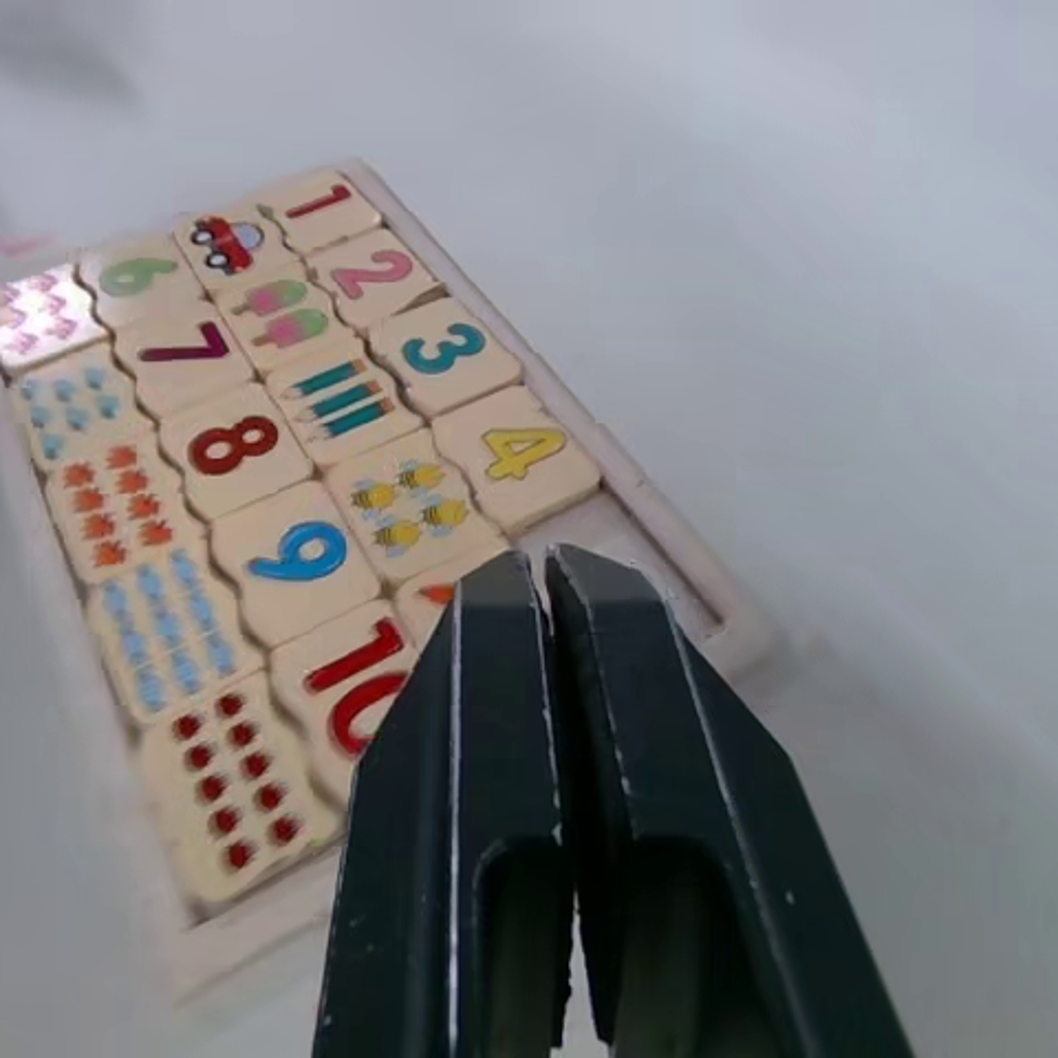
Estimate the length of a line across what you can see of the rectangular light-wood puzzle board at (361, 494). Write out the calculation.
Real size ≈ 12.7 cm
Opposite edges: (64, 656), (562, 385)
Size in pixels = √((562 − 64)² + (656 − 385)²) = 567 px
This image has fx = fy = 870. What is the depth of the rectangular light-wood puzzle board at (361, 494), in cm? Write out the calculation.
Depth = focal length × real size ÷ size in pixels = 870 × 12.7 ÷ 567 = 19.5 cm
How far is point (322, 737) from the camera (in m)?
0.16
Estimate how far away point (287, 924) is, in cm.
14.4
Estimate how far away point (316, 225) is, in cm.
25.0
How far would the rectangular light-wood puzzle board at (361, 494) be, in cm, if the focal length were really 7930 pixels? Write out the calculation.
Depth = focal length × real size ÷ size in pixels = 7930 × 12.7 ÷ 567 = 177.6 cm
